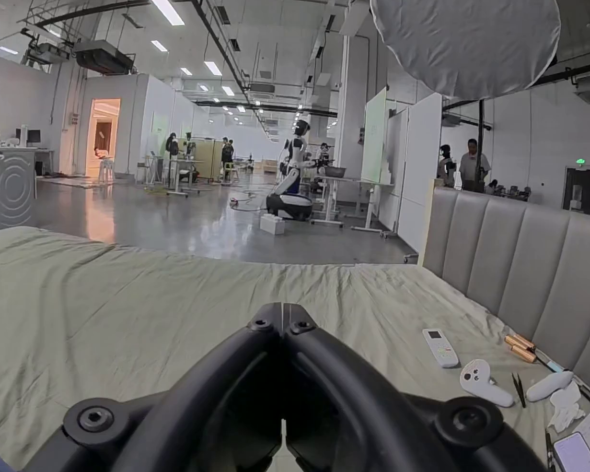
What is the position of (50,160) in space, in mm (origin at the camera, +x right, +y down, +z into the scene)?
(-6349, -1639, 4951)

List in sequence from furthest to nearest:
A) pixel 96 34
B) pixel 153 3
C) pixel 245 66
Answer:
pixel 245 66, pixel 96 34, pixel 153 3

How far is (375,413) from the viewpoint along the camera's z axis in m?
0.056

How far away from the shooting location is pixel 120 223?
2.967 metres

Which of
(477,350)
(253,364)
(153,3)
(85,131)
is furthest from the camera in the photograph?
(85,131)

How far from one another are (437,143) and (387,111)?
151.7 cm

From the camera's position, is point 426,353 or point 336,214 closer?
point 426,353

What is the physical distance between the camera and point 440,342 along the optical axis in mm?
575

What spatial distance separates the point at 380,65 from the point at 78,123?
8.237m

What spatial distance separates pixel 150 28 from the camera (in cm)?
512.6

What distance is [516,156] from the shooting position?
5.815 meters

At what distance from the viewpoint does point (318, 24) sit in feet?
17.922

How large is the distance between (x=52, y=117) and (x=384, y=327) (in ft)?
27.663

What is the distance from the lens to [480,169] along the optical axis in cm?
123.0

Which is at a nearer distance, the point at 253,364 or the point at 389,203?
the point at 253,364

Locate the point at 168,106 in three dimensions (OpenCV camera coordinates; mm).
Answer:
(-3678, -3637, 6650)

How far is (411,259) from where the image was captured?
2.696 meters

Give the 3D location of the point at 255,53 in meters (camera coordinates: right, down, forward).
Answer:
(-1.151, -5.339, 6.749)

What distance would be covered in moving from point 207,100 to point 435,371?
765.2cm

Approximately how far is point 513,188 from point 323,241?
22.449ft

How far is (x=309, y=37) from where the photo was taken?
5.985m

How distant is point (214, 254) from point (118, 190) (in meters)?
3.970

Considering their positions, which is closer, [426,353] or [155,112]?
[426,353]
